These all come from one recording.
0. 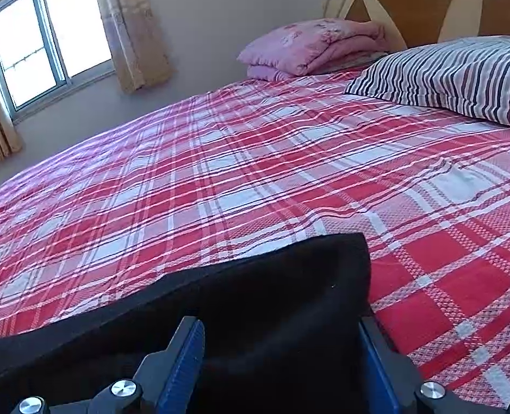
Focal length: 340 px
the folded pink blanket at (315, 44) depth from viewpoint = 1.014 meters
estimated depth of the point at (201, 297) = 0.142 meters
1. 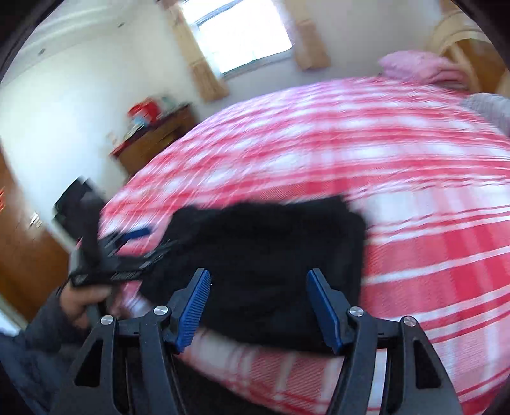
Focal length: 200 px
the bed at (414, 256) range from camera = 0.122 meters
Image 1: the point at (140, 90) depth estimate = 2.074 meters
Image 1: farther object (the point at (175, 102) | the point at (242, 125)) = The point at (175, 102)
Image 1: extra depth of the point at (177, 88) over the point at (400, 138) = 1.916 meters
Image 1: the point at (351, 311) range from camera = 0.070 meters
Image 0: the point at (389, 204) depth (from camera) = 0.241 meters
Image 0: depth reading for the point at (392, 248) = 0.190 meters
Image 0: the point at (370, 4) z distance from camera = 1.097 meters
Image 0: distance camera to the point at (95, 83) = 2.092 meters
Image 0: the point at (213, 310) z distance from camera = 0.138 meters
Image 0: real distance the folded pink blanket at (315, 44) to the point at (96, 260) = 0.973 meters
